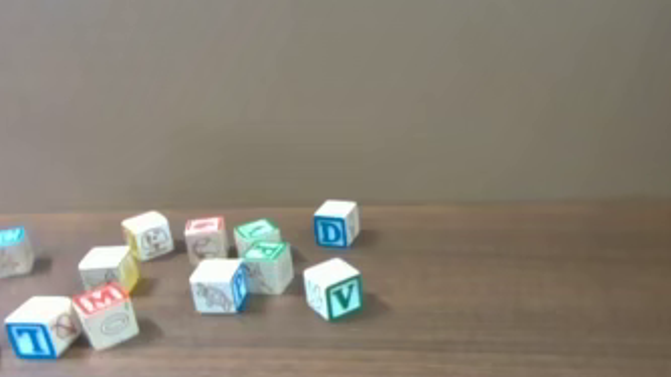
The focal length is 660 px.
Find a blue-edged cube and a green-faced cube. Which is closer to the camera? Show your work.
Blue-edged cube: pixel (339, 212), depth: about 54.8 cm
Green-faced cube: pixel (335, 285), depth: about 45.3 cm
Comparison: 45.3 < 54.8
Answer: green-faced cube
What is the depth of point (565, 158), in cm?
60.7
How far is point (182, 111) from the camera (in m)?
0.608
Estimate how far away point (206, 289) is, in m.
0.466
